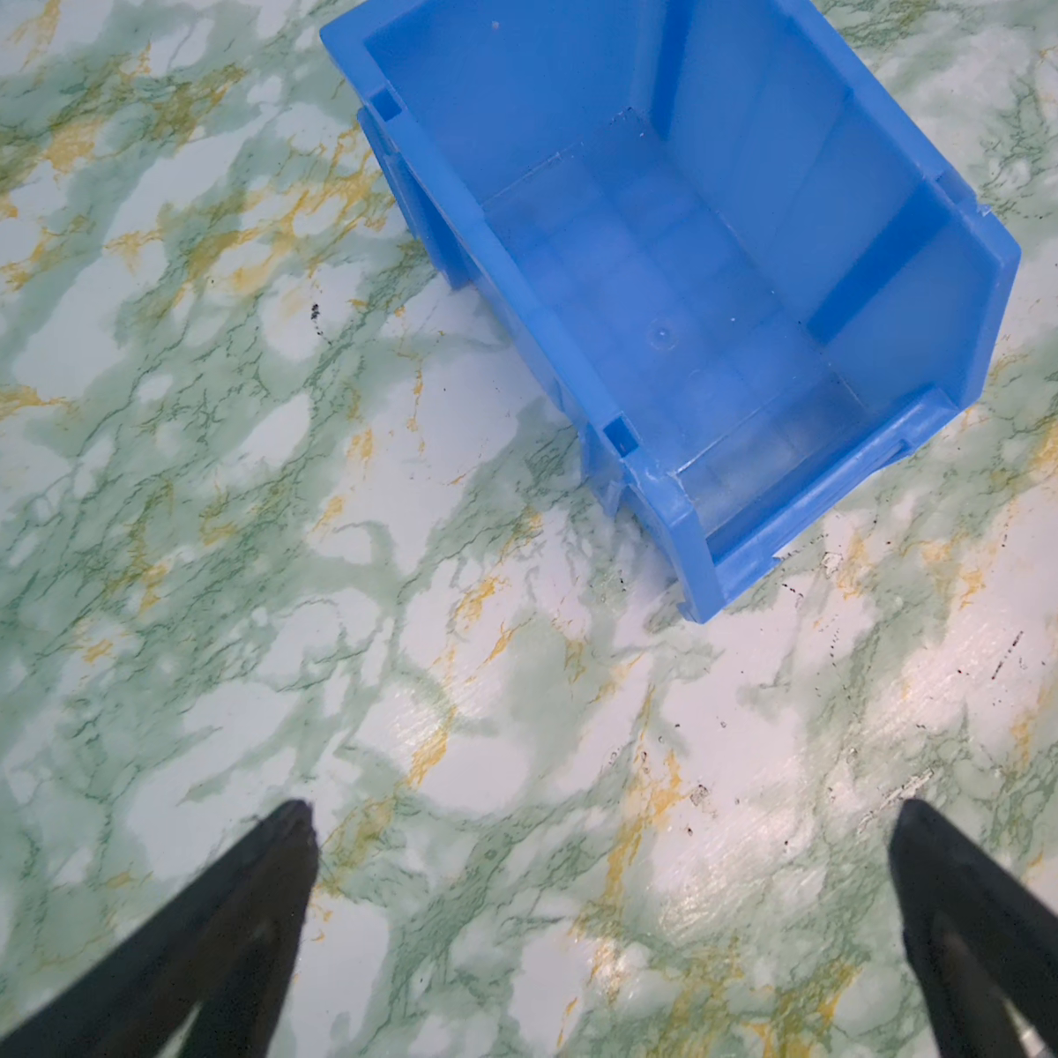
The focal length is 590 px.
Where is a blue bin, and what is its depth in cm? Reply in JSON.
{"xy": [679, 276], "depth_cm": 31.2}
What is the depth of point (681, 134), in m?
0.303
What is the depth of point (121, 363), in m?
0.297
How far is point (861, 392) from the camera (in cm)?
30.1
